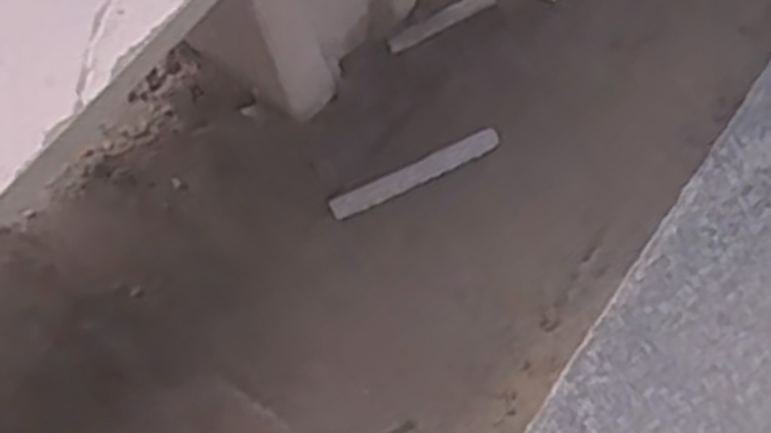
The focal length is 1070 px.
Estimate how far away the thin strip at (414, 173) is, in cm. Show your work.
Edges: (331, 212), (498, 136)
Physical size ≈ 12.4 cm
Apparent size = sqrt((498 - 331)^2 + (212 - 136)^2) = 183 px
Depth = focal length * physical size / apparent size = 1070 * 12.4 / 183 = 72.5 cm
